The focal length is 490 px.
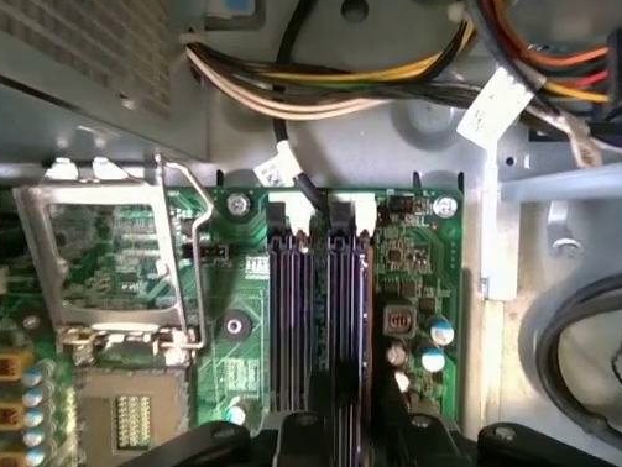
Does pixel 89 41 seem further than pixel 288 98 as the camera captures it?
No

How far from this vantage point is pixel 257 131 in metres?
0.18

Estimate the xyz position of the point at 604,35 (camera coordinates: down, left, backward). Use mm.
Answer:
(-60, -89, -148)

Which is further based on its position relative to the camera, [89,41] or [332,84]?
[332,84]

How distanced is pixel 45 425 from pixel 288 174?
0.13 m

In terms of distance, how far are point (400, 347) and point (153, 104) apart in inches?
4.19

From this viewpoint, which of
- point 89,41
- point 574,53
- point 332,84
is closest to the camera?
point 89,41

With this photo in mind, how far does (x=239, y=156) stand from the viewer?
0.599 ft

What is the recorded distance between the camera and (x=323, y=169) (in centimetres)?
18.1

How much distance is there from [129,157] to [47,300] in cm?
6.2

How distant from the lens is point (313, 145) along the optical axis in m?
0.18

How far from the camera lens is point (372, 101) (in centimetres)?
17.6

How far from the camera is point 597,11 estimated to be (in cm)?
13.3

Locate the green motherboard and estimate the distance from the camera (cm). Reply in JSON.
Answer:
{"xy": [418, 261], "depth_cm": 17.2}

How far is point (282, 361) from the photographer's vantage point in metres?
0.16

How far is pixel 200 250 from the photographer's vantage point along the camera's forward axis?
16.9 cm

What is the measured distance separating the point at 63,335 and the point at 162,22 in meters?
0.11

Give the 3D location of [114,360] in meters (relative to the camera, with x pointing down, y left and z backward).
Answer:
(0.046, 0.071, -0.176)
